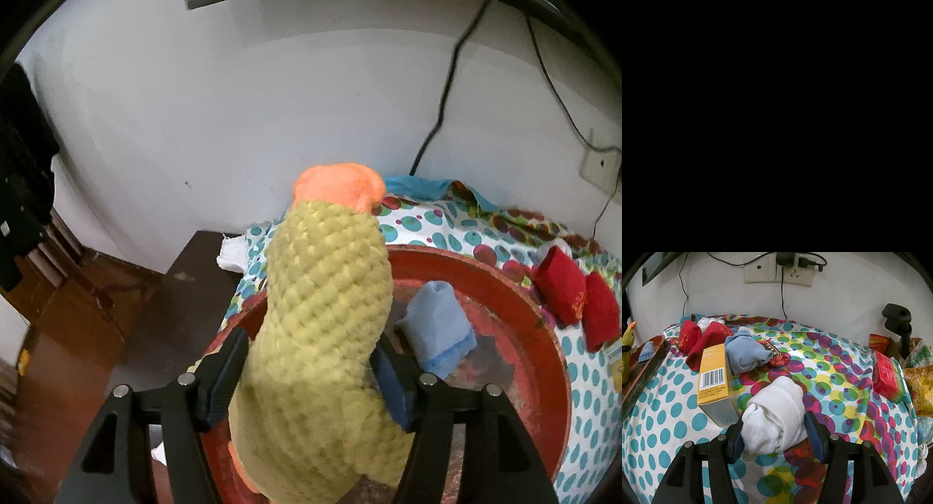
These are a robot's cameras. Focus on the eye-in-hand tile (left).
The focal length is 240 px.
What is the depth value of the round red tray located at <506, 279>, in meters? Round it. 0.16 meters.
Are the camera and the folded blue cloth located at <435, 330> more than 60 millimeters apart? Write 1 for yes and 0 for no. 1
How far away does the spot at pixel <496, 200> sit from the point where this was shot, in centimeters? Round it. 26 centimeters.
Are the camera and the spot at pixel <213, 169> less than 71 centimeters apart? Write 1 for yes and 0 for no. 1
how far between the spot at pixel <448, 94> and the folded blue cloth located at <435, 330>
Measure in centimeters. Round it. 25 centimeters.
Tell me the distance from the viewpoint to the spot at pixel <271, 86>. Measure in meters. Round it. 0.25 meters.
